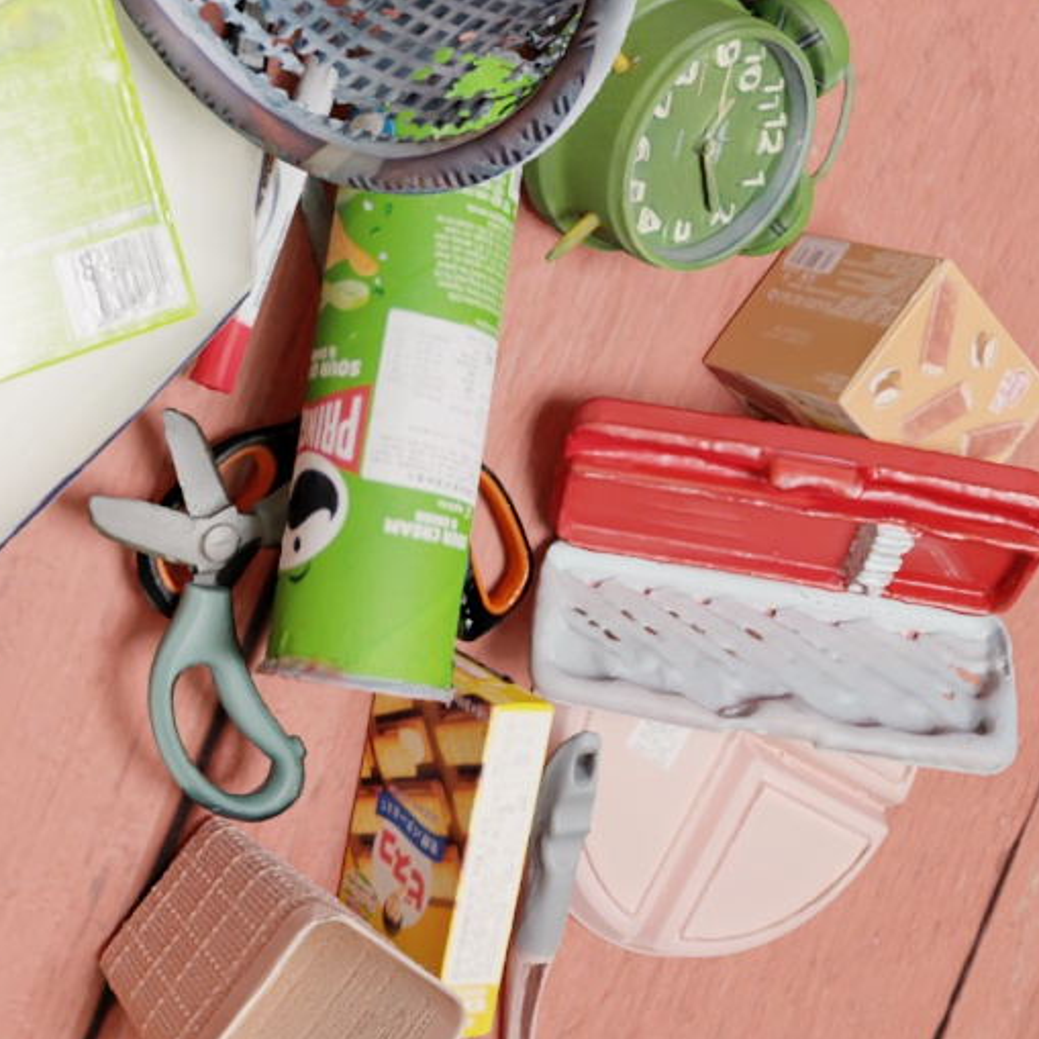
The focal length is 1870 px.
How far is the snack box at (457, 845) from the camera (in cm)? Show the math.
Opposite edges: (527, 690), (461, 1036)
Physical size parallel to the image plane ≈ 14.3 cm
Size in the image = √((527 − 461)² + (1036 − 690)²) = 352 px
Distance = focal length × physical size ÷ size in the image = 1870 × 14.3 ÷ 352 = 76.0 cm
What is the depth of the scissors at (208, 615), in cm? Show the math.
Opposite edges: (190, 416), (203, 809)
Physical size parallel to the image plane ≈ 15.0 cm
Size in the image = √((203 − 190)² + (809 − 416)²) = 393 px
Distance = focal length × physical size ÷ size in the image = 1870 × 15.0 ÷ 393 = 71.4 cm
